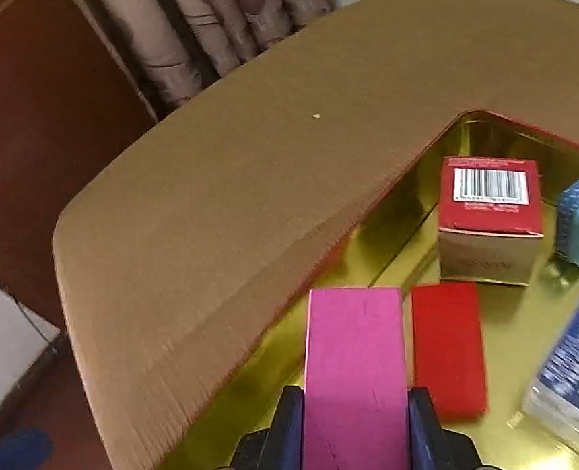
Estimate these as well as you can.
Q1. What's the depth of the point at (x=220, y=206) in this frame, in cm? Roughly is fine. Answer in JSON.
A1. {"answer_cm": 30}

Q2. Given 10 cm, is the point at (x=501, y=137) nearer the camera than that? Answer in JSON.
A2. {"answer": false}

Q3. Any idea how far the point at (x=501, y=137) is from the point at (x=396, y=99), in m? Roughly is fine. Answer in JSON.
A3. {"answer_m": 0.13}

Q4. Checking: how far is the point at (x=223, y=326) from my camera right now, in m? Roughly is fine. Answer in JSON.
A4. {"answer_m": 0.23}

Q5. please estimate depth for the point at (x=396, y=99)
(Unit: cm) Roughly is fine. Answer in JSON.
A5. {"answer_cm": 31}

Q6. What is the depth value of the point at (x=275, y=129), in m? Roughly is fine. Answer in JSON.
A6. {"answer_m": 0.34}

